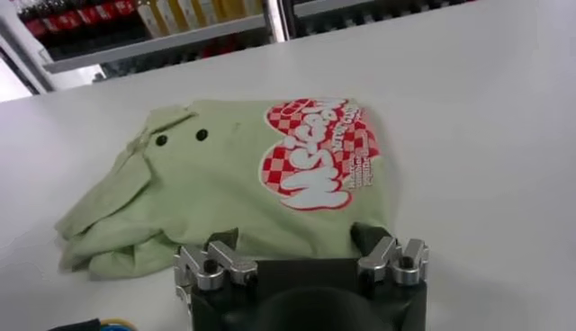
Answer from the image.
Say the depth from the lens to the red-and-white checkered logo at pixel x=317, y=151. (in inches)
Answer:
10.6 inches
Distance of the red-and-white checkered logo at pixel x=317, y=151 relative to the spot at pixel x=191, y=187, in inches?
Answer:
4.7 inches
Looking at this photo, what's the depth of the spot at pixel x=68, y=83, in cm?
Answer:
188.2 centimetres
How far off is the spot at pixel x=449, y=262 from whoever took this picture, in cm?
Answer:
20.5 centimetres
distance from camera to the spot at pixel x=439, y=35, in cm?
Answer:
45.7 centimetres
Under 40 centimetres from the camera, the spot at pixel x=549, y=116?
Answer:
Yes
